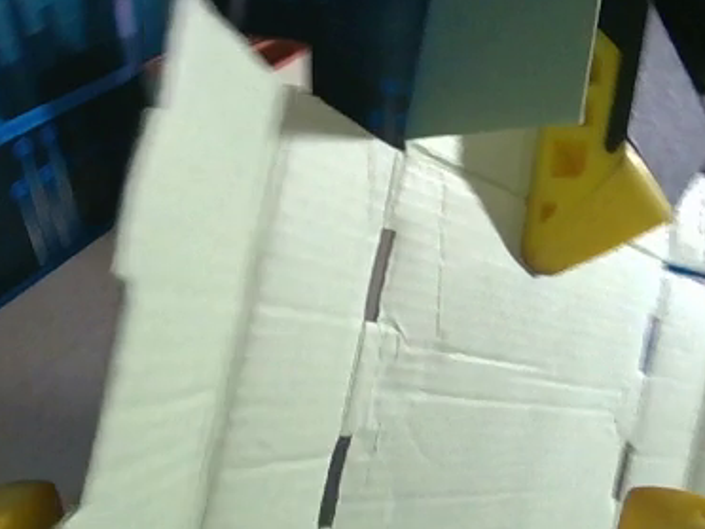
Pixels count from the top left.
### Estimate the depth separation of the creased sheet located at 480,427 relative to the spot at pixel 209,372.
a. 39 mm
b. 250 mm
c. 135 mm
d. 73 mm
d

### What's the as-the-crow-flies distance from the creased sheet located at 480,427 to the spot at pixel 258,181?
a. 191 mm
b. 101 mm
b

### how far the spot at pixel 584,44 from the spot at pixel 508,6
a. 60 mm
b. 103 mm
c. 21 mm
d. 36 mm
c

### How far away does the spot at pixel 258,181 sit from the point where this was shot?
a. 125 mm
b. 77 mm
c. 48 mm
a

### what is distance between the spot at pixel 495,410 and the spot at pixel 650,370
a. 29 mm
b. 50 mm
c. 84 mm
c

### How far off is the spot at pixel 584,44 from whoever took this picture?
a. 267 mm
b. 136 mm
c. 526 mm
b

